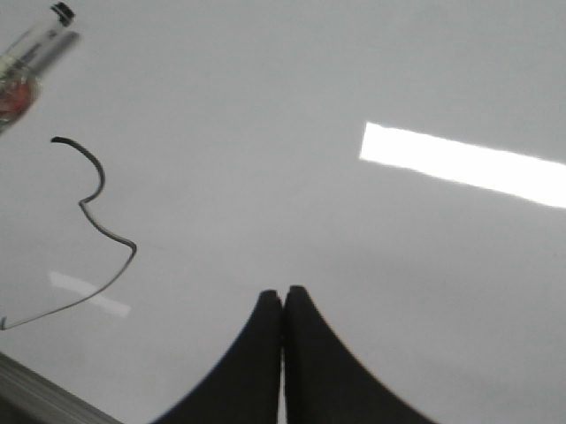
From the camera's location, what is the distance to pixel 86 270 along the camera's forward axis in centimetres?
27.4

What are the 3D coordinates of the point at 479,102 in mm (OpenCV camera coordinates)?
(113, -59, 256)

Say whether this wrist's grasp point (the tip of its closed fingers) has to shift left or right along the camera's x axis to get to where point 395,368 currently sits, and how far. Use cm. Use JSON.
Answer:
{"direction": "right", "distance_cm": 5.5}

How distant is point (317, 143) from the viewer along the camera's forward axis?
268 millimetres

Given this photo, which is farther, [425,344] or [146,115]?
[146,115]

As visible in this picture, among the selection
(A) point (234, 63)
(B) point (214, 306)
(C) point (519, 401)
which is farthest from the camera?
(A) point (234, 63)

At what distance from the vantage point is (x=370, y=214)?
24.9 centimetres

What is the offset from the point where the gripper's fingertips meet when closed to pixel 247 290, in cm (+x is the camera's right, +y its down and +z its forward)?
(-2.3, 1.9, 13.3)

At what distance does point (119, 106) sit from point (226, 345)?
18.1cm

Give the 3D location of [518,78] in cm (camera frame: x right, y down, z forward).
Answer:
(13.6, -7.3, 25.6)

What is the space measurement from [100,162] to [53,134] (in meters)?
0.047

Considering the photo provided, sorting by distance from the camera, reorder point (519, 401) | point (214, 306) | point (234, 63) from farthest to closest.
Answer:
point (234, 63), point (214, 306), point (519, 401)

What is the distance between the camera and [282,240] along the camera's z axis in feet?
0.836

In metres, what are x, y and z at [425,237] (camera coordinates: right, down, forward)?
(0.077, 0.019, 0.240)

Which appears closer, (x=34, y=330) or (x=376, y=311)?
(x=376, y=311)

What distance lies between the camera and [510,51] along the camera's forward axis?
262 millimetres

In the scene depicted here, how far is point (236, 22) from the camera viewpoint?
1.007ft

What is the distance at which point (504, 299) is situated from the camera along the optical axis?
8.79 inches

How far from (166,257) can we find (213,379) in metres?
0.202

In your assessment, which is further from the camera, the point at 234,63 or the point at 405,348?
the point at 234,63

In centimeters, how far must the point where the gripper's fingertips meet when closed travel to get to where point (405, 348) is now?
13.2

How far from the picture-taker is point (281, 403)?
21.7 centimetres

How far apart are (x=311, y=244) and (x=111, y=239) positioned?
0.421ft

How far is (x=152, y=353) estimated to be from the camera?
0.820 ft

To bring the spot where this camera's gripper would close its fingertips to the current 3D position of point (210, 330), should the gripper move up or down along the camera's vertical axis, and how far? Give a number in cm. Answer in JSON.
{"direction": "down", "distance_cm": 4.1}

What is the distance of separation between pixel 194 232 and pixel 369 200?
10.8 centimetres
